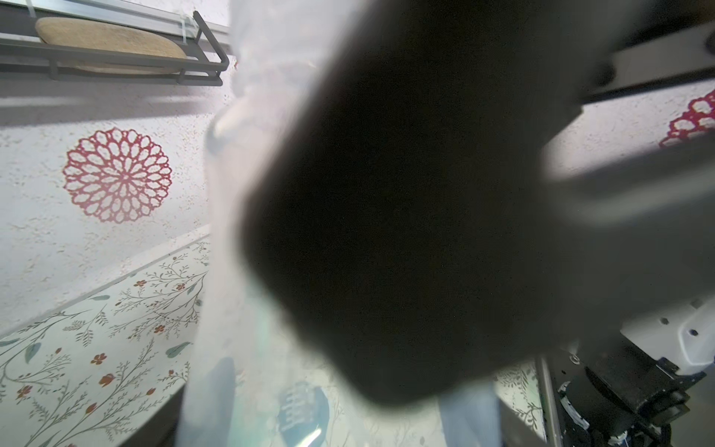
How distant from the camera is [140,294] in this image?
456mm

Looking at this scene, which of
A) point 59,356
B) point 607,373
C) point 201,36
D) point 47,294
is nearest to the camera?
point 607,373

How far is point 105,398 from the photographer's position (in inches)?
12.49

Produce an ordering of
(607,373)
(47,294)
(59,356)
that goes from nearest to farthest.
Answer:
(607,373)
(59,356)
(47,294)

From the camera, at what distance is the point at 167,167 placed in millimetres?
535

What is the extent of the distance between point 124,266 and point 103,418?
0.295m

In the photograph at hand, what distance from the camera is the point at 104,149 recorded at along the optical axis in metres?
0.437

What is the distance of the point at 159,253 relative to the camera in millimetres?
563

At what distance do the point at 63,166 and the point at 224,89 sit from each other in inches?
13.07

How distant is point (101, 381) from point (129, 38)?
44.1 cm

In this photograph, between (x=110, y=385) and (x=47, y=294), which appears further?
(x=47, y=294)

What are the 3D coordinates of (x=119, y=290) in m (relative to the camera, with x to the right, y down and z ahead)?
(-0.406, 0.121, 0.460)

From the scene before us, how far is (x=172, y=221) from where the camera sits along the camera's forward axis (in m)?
0.574

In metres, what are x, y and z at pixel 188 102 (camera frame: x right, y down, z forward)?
(-0.321, -0.236, 0.532)

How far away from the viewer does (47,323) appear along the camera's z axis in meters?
0.392

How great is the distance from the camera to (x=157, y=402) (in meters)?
0.319

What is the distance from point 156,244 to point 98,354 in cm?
24.1

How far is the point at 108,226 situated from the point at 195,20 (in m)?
0.409

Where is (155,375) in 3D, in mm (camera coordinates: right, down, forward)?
(-255, 202, 347)

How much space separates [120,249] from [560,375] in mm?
816

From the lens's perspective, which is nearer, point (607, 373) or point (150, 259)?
point (607, 373)

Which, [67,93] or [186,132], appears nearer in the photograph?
[67,93]

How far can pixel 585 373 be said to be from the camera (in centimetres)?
35.0
